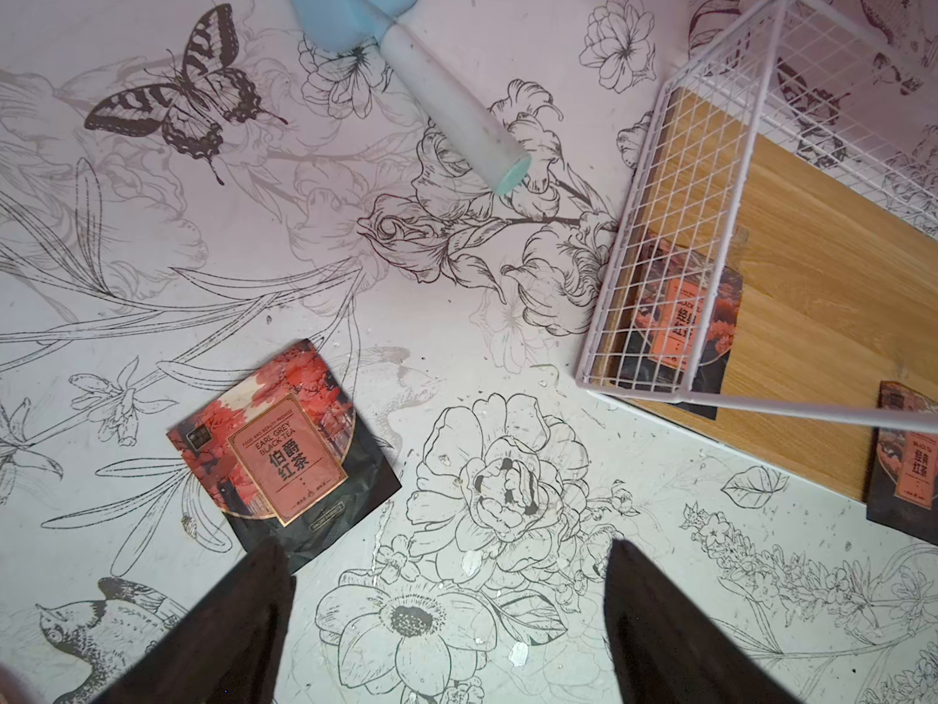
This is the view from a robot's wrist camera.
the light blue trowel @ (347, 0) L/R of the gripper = left
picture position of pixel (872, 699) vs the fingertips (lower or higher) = lower
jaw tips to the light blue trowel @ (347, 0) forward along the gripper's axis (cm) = 21.6
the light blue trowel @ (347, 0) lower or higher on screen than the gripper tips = higher
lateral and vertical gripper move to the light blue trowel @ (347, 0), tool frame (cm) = left 5.5, up 13.5
